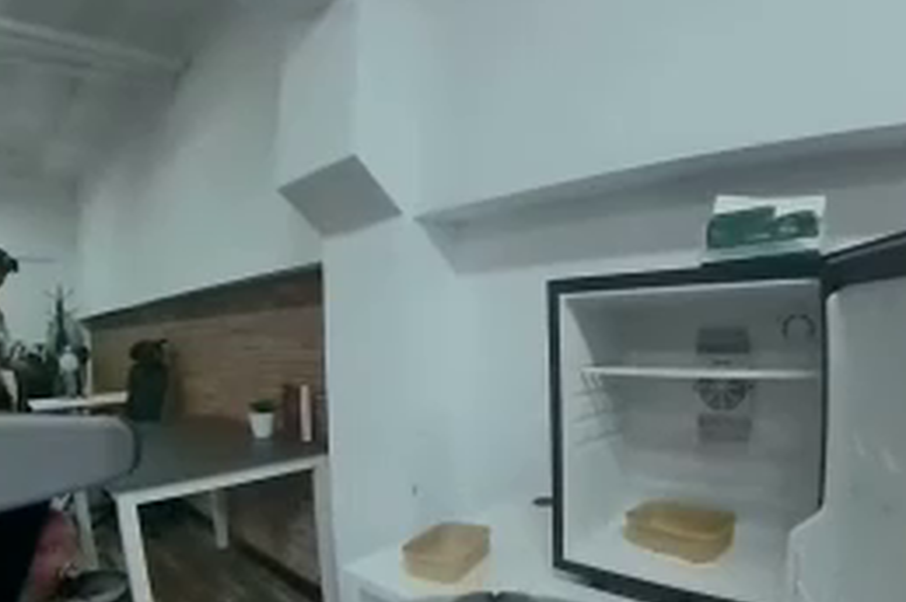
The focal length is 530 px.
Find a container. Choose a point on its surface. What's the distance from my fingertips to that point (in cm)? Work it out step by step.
Where the fingertips would meet: at (475, 592), depth ≈ 10.7 cm
Container: at (680, 530), depth ≈ 78.5 cm
Forward = object depth - fingertip depth = 78.5 - 10.7 = 67.8 cm
Right of the fingertips ≈ 27.8 cm
Down from the fingertips ≈ 24.1 cm
Straight-line distance = √(forward² + right² + down²) = √(67.8² + 27.8² + 24.1²) = 77.1 cm
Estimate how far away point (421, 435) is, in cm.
140.0
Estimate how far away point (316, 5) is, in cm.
137.6
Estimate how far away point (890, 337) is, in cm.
39.5
